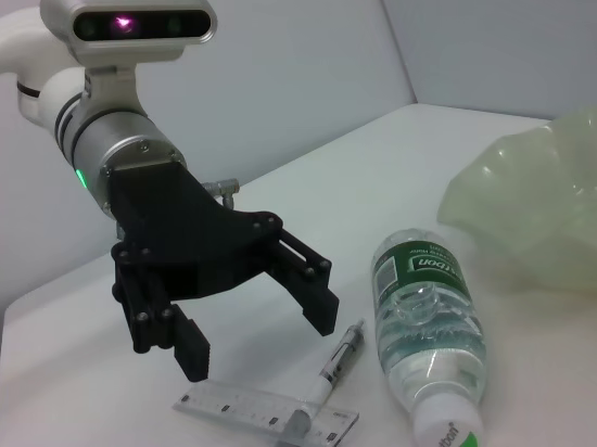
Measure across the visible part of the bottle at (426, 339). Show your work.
True size: about 5.9 cm
Edges: (376, 343), (483, 335)
Size in pixels = sqrt((483 - 376)^2 + (343 - 335)^2) = 107 px
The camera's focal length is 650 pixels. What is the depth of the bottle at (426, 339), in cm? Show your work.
Depth = focal length * true size / size in pixels = 650 * 5.9 / 107 = 35.8 cm
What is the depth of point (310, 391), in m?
0.417
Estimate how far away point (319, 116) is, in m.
0.901
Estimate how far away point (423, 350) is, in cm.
34.5
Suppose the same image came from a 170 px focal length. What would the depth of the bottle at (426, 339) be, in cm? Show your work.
Depth = focal length * true size / size in pixels = 170 * 5.9 / 107 = 9.4 cm
